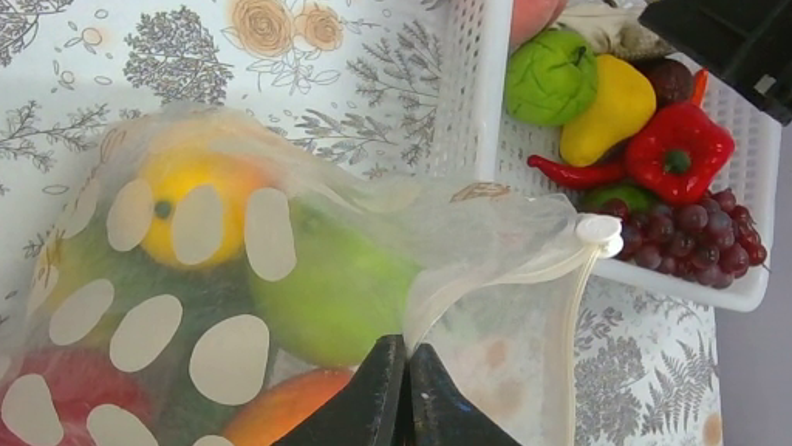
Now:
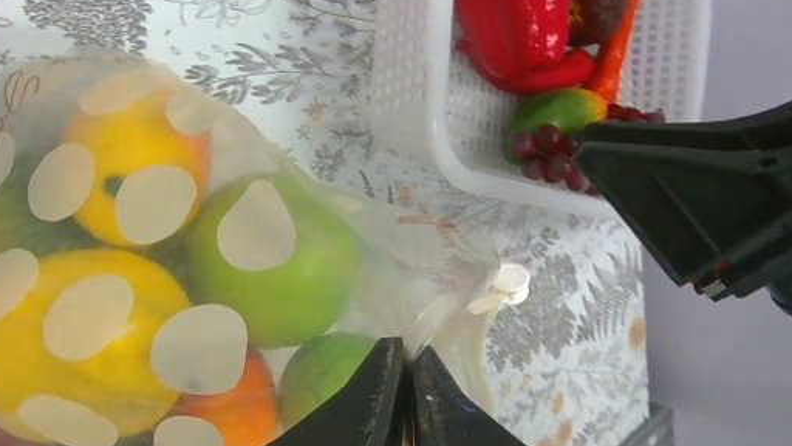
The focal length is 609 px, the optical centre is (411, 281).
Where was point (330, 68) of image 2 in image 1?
[392, 137]
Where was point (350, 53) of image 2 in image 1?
[413, 124]
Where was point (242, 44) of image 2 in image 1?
[311, 110]
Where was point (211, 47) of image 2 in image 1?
[282, 111]
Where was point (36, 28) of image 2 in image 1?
[131, 87]
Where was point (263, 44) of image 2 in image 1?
[331, 111]
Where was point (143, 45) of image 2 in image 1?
[221, 106]
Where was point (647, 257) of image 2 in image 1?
[724, 351]
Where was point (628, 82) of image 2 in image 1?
hidden
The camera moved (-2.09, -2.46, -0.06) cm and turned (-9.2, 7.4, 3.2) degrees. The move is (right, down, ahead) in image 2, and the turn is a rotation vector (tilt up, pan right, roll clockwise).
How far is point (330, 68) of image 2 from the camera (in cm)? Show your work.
Match in image 1: (392, 137)
Lens distortion: small
With the camera's turn undone = (392, 137) rotated by (9.2, -7.4, -3.2) degrees = (298, 29)
Disparity in y = 29 − 68 = -39 px
Pixels from centre = 29 − 281 = -252 px
Depth = (focal length × move down − pixels from centre × move ahead) ÷ disparity = (609 × (-2.46) − (-252) × (-0.06)) ÷ (-39) = (-1498.14 − 15.12) ÷ (-39) = -1513.26 ÷ (-39) = 38.8 cm
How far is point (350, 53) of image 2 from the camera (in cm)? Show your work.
Match in image 1: (413, 124)
Lens distortion: small
With the camera's turn undone = (413, 124) rotated by (9.2, -7.4, -3.2) degrees = (319, 15)
Disparity in y = 15 − 53 = -38 px
Pixels from centre = 15 − 281 = -266 px
Depth = (focal length × move down − pixels from centre × move ahead) ÷ disparity = (609 × (-2.46) − (-266) × (-0.06)) ÷ (-38) = (-1498.14 − 15.96) ÷ (-38) = -1514.1 ÷ (-38) = 39.8 cm
